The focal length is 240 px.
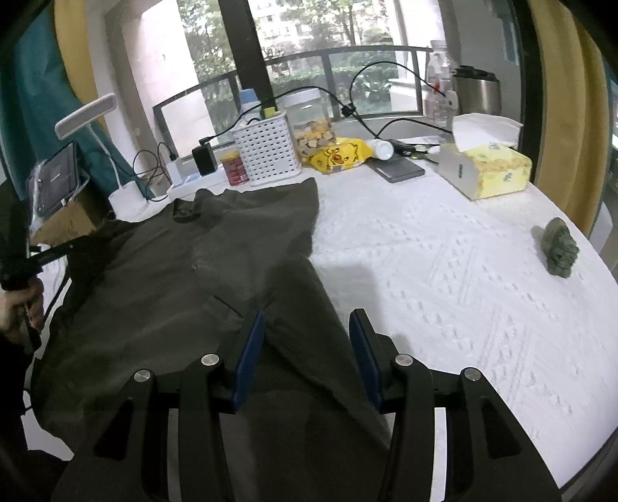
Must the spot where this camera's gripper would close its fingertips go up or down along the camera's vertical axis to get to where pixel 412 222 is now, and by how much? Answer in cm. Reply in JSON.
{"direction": "up", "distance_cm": 6.9}

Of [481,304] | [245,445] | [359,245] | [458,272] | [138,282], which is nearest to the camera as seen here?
[245,445]

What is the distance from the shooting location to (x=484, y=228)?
0.661 feet

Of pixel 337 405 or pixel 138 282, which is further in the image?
pixel 138 282

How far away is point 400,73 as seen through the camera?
5.296 ft

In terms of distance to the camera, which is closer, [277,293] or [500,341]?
[500,341]

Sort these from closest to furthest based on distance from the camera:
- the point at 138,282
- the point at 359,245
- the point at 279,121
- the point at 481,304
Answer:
the point at 481,304 < the point at 359,245 < the point at 138,282 < the point at 279,121

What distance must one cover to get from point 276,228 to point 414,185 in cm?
19.5

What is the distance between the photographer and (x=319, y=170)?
0.388 meters

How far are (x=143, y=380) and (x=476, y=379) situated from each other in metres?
0.119

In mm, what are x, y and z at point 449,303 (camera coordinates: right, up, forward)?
(111, -39, 158)

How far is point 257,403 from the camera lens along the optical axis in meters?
0.130

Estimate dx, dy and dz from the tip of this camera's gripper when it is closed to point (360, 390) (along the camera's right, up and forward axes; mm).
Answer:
(32, -47, -5)

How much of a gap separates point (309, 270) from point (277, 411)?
0.387ft

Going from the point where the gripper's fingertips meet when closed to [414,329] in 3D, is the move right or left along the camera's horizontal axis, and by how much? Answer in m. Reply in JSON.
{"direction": "right", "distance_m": 0.077}

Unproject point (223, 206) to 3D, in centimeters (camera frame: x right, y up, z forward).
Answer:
(-11.9, 6.7, 32.5)

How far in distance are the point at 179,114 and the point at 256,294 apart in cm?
212.8

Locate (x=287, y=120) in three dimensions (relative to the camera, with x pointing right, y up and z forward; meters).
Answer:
(-0.031, 0.217, 0.349)

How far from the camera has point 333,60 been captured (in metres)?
1.437

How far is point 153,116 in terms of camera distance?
1489 millimetres

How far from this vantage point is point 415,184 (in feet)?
0.971

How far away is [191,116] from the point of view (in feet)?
5.347

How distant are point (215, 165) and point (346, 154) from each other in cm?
29.6

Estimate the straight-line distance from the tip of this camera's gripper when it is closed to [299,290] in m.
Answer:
0.060

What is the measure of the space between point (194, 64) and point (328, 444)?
7.350 ft

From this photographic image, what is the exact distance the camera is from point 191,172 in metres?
0.512

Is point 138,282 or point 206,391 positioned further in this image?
point 138,282
